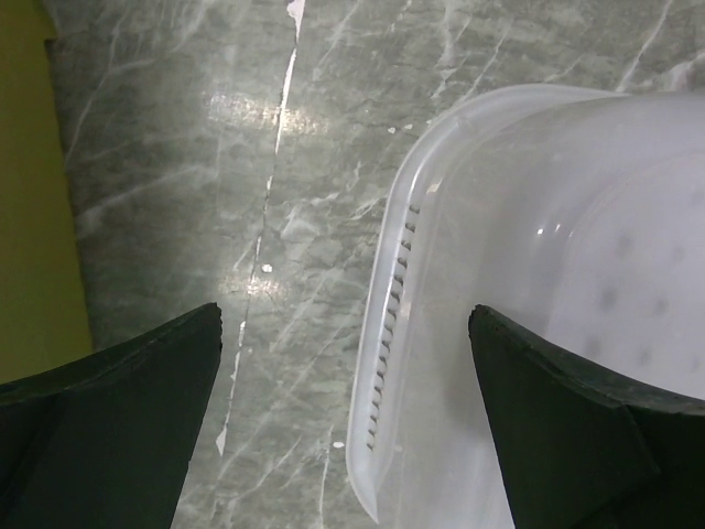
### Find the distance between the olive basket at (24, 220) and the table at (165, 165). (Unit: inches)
About 3.4 inches

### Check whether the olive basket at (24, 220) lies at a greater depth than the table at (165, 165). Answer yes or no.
No

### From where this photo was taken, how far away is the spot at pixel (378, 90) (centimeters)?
About 26.6 centimeters

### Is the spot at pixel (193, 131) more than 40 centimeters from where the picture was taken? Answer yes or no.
No

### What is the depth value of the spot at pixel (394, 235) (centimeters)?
About 28.6 centimeters

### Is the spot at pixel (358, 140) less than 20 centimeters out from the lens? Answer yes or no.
No

